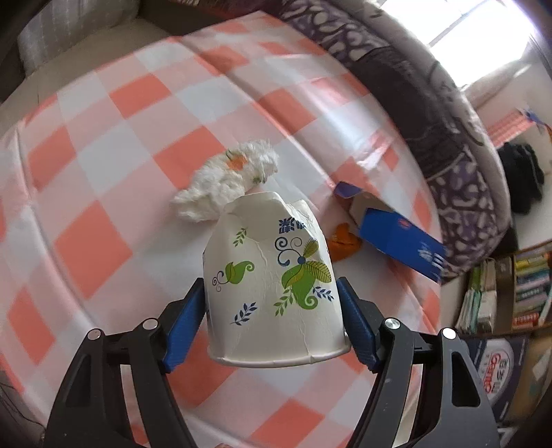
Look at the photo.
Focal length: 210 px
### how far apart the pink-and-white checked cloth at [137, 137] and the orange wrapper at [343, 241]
8.0 inches.

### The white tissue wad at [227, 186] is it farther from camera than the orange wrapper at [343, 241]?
No.

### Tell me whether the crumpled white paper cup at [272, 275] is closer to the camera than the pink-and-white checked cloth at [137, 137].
Yes.

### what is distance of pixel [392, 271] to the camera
8.4 inches.

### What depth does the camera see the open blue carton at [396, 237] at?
6.4 inches.

